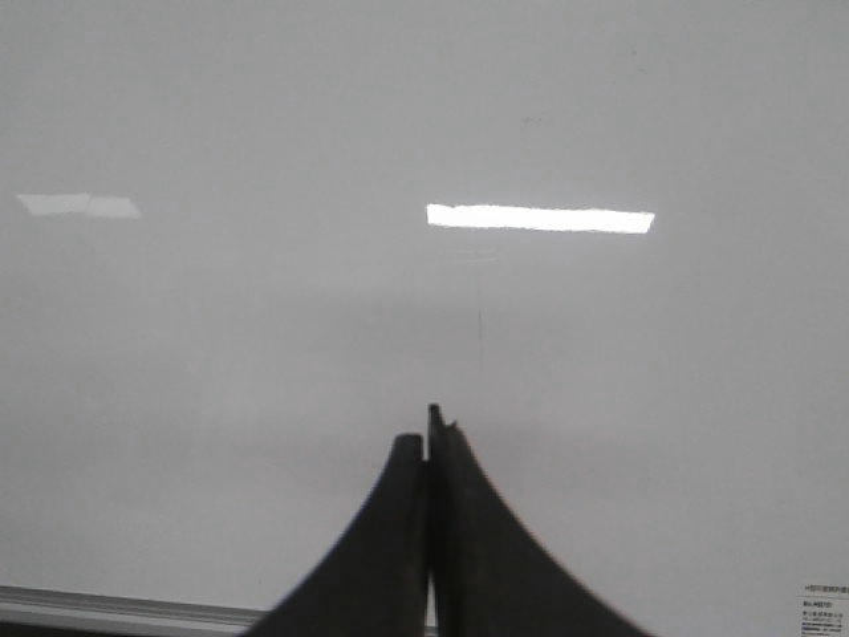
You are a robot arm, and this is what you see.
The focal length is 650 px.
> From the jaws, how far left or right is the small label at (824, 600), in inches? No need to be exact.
I'd say 7 in to the right.
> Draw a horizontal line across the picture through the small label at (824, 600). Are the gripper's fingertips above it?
Yes.
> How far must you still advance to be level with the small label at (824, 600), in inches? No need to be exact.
6 in or so.
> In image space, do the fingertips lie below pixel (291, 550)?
No.
